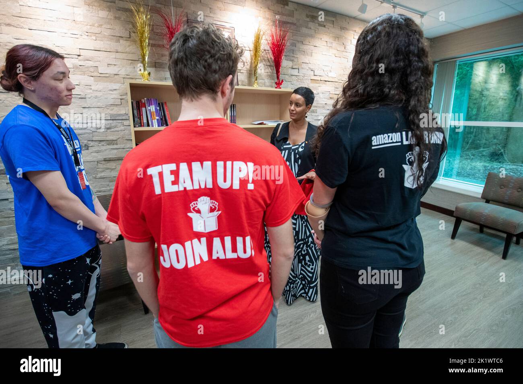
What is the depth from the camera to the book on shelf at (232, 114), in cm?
305.1
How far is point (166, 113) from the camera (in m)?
2.666
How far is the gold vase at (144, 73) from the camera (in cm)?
250.4
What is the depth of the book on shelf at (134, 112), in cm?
253.3
